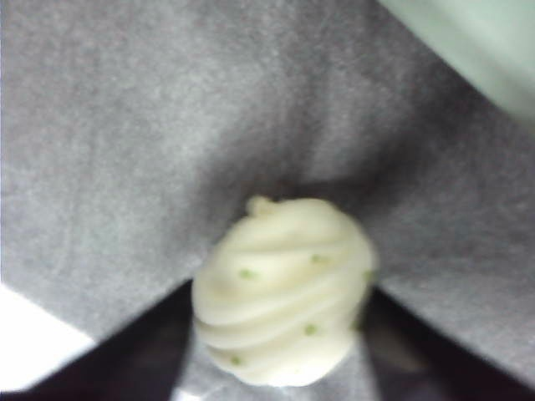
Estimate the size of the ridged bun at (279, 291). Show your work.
Real size: about 5.0 cm
Endpoints: (255, 385), (304, 199)
Size in the image = sqrt((304 - 255)^2 + (385 - 199)^2) = 192 px
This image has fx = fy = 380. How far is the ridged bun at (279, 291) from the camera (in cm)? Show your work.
Depth = focal length * real size / size in the image = 380 * 5.0 / 192 = 9.9 cm
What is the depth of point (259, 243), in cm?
9.5
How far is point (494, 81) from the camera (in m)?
0.099
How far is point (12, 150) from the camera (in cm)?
12.0
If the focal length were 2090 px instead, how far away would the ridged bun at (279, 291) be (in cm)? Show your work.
Depth = focal length * real size / size in the image = 2090 * 5.0 / 192 = 54.4 cm
